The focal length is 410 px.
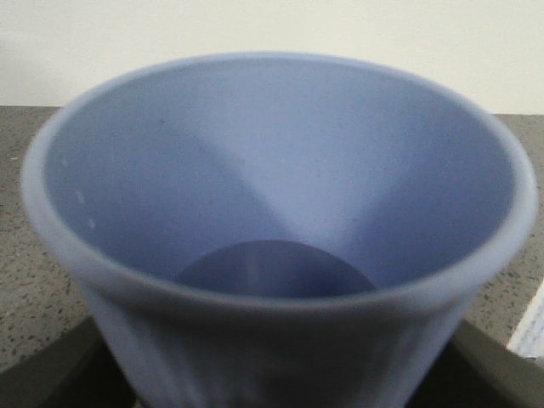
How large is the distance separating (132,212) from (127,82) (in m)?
0.03

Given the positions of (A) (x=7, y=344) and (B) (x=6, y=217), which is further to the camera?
(B) (x=6, y=217)

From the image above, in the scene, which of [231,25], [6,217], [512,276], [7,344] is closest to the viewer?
[7,344]

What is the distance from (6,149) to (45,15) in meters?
0.10

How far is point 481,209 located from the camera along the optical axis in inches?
3.13

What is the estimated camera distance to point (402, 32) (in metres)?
0.31

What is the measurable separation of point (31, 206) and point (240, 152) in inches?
2.57

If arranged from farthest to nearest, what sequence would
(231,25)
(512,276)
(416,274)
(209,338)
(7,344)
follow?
(231,25), (512,276), (7,344), (416,274), (209,338)

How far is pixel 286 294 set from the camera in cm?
14.0

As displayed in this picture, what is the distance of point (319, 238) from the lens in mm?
133

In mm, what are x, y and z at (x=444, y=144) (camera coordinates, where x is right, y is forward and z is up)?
(38, 95, 11)

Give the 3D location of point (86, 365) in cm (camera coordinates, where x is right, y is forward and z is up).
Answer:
(-3.4, 7.5, -3.0)

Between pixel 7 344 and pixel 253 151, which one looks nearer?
pixel 253 151

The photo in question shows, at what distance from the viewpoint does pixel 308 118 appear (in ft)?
0.39

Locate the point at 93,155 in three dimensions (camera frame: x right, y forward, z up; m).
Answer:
(-0.038, 0.088, 0.008)

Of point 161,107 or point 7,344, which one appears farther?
point 7,344

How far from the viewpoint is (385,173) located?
0.11m

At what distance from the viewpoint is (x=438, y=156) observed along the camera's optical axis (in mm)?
96

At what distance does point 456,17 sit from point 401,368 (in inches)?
12.16

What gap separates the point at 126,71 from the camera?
0.33m

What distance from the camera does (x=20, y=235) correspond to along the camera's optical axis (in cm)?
21.8

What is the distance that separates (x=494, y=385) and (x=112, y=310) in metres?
0.06

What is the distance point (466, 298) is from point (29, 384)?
69mm
